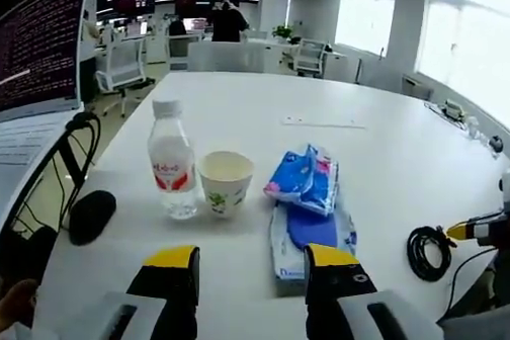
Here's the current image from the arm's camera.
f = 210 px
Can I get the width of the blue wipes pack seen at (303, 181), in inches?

4.2

